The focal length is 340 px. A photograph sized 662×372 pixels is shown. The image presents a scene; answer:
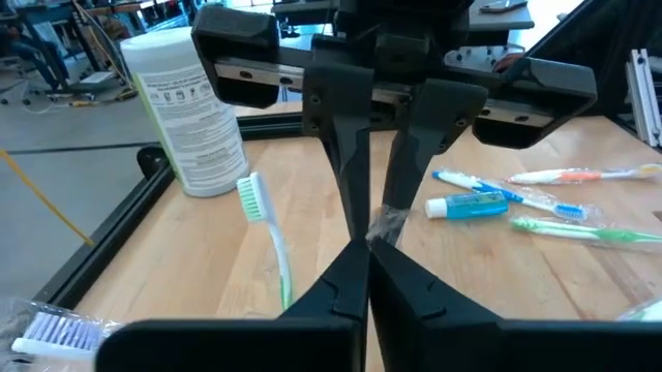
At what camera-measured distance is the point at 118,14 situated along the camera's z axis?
3847 mm

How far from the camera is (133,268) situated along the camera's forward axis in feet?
1.271

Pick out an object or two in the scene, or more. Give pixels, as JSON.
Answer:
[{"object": "clear wrapper", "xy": [386, 220]}]

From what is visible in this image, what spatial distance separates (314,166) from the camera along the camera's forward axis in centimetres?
52.7

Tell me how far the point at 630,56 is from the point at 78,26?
4993mm

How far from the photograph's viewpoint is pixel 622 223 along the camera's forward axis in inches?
14.28

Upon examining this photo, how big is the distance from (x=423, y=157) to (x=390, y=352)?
9.1 centimetres

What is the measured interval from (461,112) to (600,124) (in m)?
0.549

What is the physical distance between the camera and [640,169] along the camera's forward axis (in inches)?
17.07

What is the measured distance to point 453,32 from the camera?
152 millimetres

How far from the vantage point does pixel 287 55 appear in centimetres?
15.9

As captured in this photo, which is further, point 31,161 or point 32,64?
point 32,64

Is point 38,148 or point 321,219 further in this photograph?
point 38,148

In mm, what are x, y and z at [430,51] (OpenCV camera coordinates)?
(44, -62, 151)

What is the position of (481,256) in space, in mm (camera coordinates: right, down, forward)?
(154, 70, 347)

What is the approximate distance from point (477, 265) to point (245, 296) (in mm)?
237

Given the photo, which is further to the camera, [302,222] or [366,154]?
[302,222]

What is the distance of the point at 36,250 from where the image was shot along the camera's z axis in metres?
1.753
